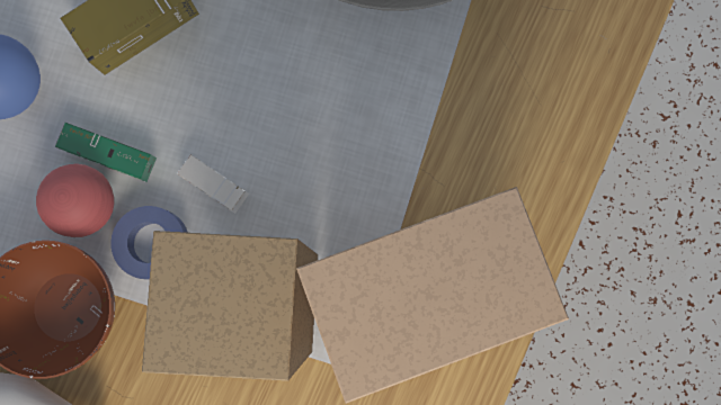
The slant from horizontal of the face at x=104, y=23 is 0°.
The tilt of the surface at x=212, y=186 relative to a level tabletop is 0°.
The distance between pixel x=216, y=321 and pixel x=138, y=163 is 23.8 cm.
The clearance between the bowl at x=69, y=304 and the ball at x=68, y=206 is 0.8 cm.
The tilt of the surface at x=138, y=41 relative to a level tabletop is 90°.
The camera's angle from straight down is 6°.
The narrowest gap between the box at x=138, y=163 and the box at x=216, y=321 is 8.0 cm.
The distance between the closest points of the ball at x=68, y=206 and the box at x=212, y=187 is 5.0 cm.
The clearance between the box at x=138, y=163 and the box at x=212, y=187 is 2.5 cm.
